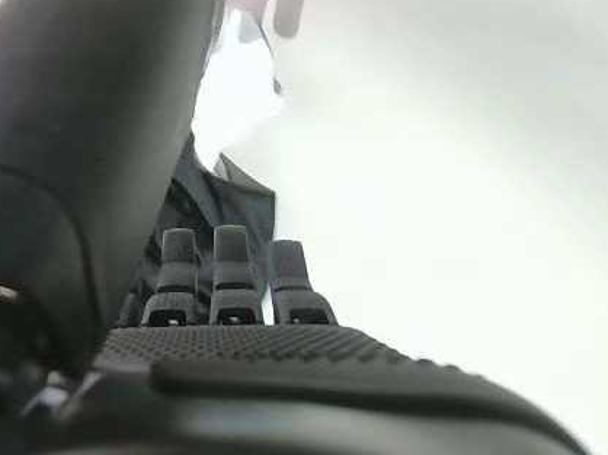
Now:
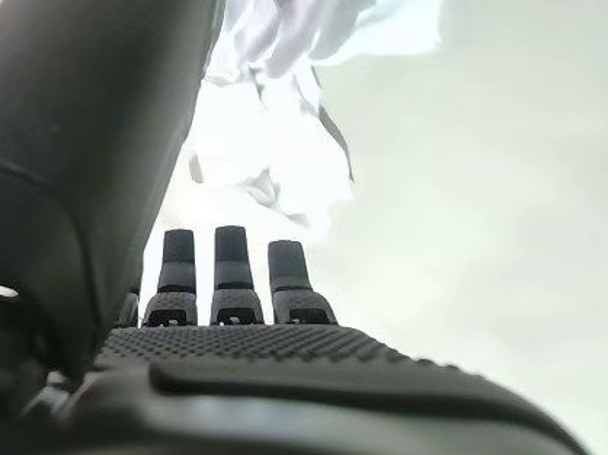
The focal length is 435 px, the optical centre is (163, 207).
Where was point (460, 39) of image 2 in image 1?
[303, 144]
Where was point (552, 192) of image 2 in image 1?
[380, 250]
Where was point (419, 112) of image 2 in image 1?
[286, 193]
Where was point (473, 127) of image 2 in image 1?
[322, 204]
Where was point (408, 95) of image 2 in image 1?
[276, 181]
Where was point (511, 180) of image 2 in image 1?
[353, 242]
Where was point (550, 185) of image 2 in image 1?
[378, 245]
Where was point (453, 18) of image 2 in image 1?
[296, 129]
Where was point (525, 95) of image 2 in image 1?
[350, 183]
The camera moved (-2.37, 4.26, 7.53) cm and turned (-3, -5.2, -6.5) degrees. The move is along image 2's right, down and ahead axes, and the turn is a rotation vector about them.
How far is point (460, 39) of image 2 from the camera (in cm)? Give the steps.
Same point in image 1: (303, 144)
Lens distortion: small
Without the rotation = (303, 144) rotated by (3, 5.2, 6.5) degrees = (357, 137)
Parallax in x = 357 − 460 = -103 px
Pixels from centre = 357 − 163 = 194 px
Depth = (focal length × move right − pixels from centre × move ahead) / parallax = (435 × (-2.37) − 194 × 7.53) / (-103) = (-1030.95 − 1460.82) / (-103) = -2491.77 / (-103) = 24.2 cm
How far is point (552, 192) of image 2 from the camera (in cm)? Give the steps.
Same point in image 1: (380, 250)
Lens distortion: small
Without the rotation = (380, 250) rotated by (3, 5.2, 6.5) degrees = (425, 256)
Parallax in x = 425 − 552 = -127 px
Pixels from centre = 425 − 163 = 262 px
Depth = (focal length × move right − pixels from centre × move ahead) / parallax = (435 × (-2.37) − 262 × 7.53) / (-127) = (-1030.95 − 1972.86) / (-127) = -3003.81 / (-127) = 23.7 cm
